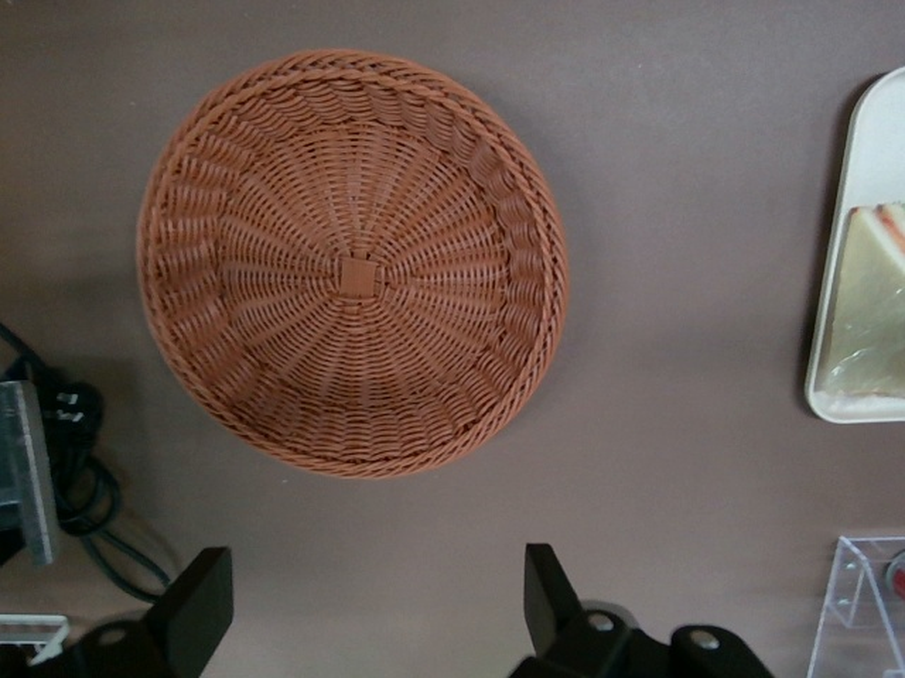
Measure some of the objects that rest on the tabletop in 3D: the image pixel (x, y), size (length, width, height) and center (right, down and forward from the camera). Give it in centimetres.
1. brown wicker basket: [348, 260], [28.1, 27.9, 5.8], [-6.7, -4.3, 39.7] cm

